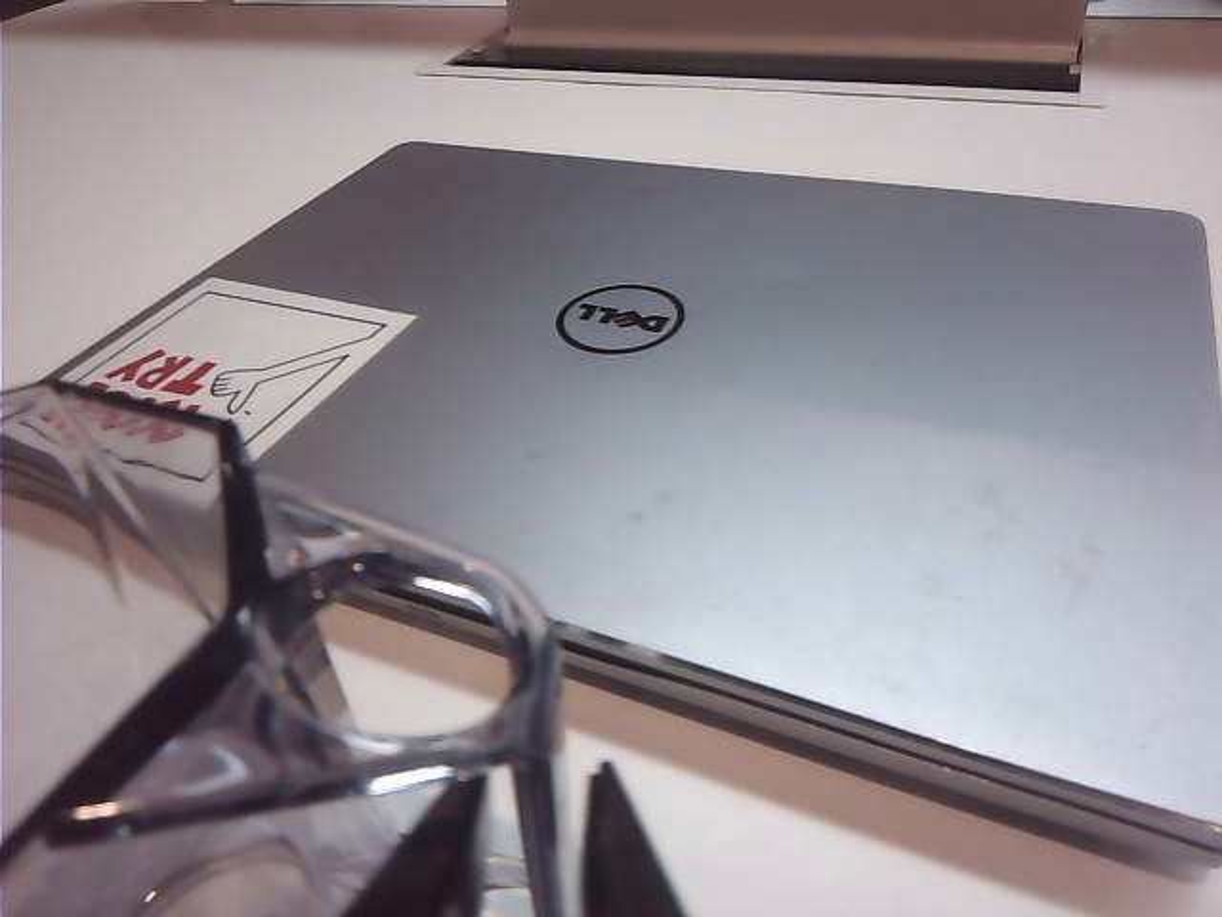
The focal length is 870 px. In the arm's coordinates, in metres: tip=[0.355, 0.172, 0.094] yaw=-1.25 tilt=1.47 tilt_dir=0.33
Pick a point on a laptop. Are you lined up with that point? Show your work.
Laptop: at (802, 440)
Spot straight below the gripper: below the picture
Offset right in the picture ≈ 0.050 m
Offset up in the picture ≈ 0.124 m
Picture right, in the arm's axes = (cos(yaw), sin(yaw)) = (cos(-1.25), sin(-1.25)) = (0.315, -0.949)
Picture up, in the arm's axes = (-sin(yaw), cos(yaw)) = (0.949, 0.315)
Move = offset right × picture right + offset up × picture up = 0.050 × (0.315, -0.949) + 0.124 × (0.949, 0.315) = (0.133, -0.008) m
New position = tip + move = (0.355, 0.172) + (0.133, -0.008) = (0.488, 0.164) m
Length of the move = √(0.133² + (-0.008)²) = 0.133 m
Lined up (within 0.02 m)? 0.133 ≥ 0.02, so no
